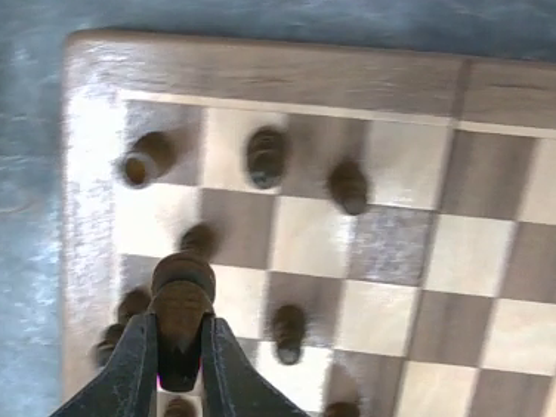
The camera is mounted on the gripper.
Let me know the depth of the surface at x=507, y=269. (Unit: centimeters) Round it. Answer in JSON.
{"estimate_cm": 25}
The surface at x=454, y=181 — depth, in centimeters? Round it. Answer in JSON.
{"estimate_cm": 24}
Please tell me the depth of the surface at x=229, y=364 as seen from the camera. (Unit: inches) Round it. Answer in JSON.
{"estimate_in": 4}
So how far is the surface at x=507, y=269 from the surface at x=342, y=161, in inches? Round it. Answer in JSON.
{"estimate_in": 3}
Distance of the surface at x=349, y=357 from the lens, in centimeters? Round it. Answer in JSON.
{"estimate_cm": 26}
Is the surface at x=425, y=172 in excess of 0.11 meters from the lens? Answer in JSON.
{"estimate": true}
